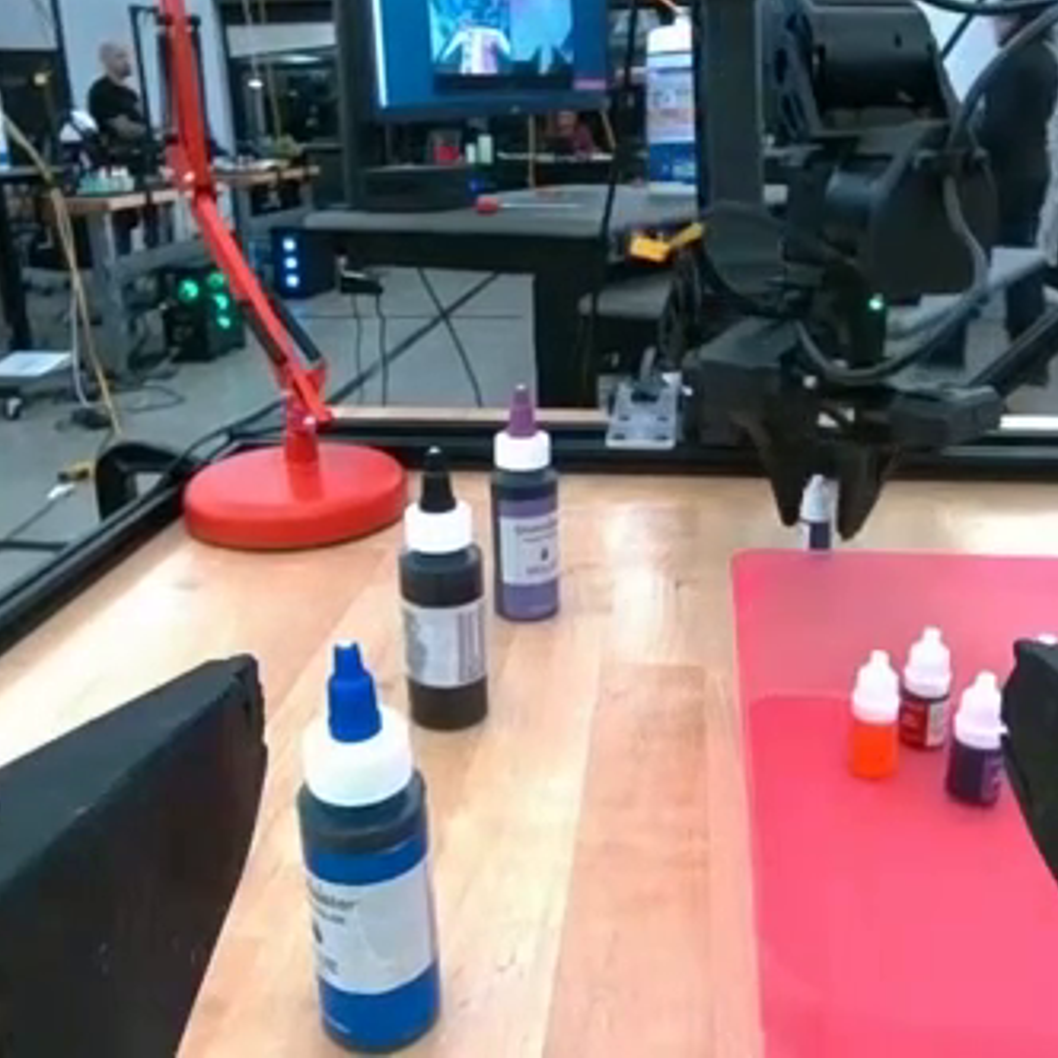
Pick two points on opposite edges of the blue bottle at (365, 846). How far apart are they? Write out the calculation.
True size ≈ 3.3 cm
Endpoints: (304, 852), (428, 840)
Apparent size = √((428 − 304)² + (852 − 840)²) = 125 px
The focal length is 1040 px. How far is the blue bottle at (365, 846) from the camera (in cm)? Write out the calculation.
Depth = focal length × true size / apparent size = 1040 × 3.3 / 125 = 27.5 cm
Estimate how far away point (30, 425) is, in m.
3.520
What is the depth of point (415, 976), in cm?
29.0
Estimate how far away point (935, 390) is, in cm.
50.5
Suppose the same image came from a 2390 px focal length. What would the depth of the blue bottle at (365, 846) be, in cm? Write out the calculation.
Depth = focal length × true size / apparent size = 2390 × 3.3 / 125 = 63.1 cm
